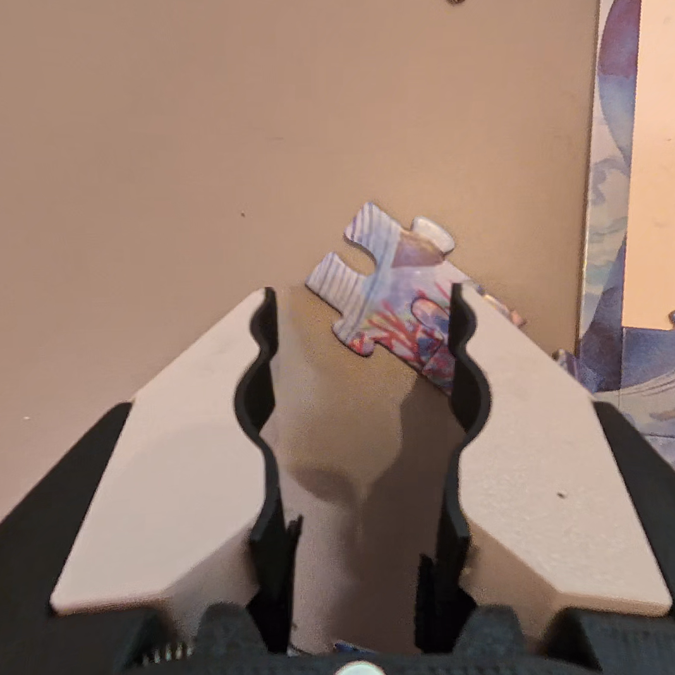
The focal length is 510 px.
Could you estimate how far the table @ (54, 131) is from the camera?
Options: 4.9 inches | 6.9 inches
6.9 inches
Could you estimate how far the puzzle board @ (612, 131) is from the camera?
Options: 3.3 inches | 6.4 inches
6.4 inches
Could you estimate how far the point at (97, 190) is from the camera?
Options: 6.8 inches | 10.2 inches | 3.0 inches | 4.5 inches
6.8 inches
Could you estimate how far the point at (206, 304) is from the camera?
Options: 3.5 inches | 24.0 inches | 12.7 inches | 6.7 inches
6.7 inches
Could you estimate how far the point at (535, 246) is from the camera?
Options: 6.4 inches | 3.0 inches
6.4 inches
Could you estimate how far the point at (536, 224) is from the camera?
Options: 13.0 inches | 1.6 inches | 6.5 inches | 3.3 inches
6.5 inches
